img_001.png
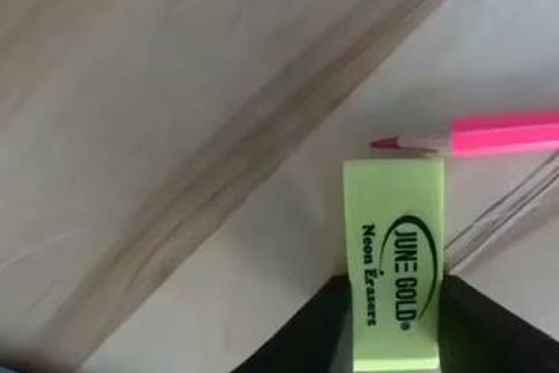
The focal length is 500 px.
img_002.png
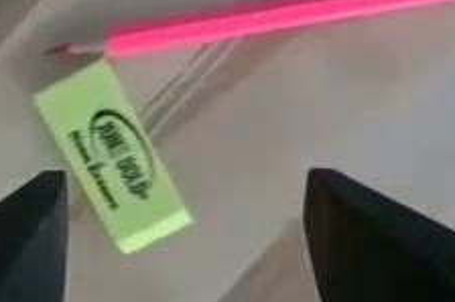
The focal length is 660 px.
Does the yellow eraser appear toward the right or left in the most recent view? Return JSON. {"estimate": "left"}
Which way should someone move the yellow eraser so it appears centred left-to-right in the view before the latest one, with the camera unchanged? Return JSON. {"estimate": "left"}
